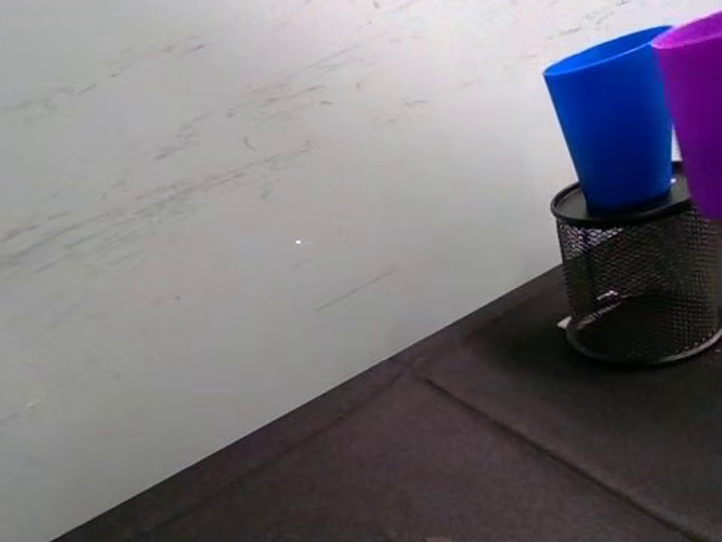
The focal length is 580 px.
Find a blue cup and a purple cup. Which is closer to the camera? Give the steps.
Blue cup: at (607, 92), depth ≈ 29.4 cm
Purple cup: at (706, 55), depth ≈ 22.6 cm
Compare the depths: 22.6 < 29.4
Answer: purple cup
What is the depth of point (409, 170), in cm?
70.6
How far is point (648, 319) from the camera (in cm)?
33.1
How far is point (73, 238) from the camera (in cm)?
61.4
